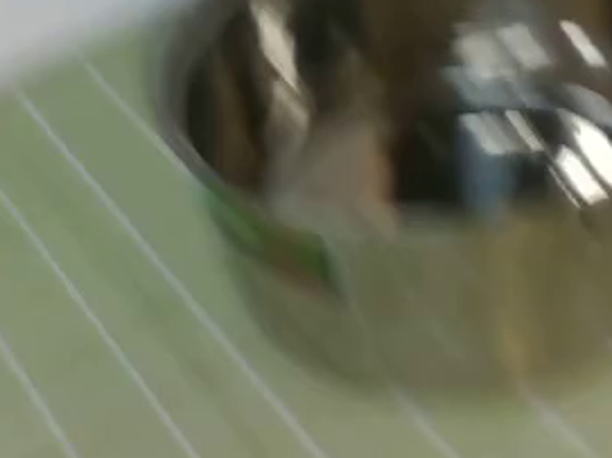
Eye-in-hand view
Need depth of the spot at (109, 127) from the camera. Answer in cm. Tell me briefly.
Close to 68.6 centimetres.
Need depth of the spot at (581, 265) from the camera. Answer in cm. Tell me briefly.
Close to 50.3 centimetres.
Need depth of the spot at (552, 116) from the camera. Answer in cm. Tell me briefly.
Close to 61.1 centimetres.
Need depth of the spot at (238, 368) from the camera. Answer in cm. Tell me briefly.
Close to 56.9 centimetres.
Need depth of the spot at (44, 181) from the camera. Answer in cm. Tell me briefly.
Close to 66.8 centimetres.
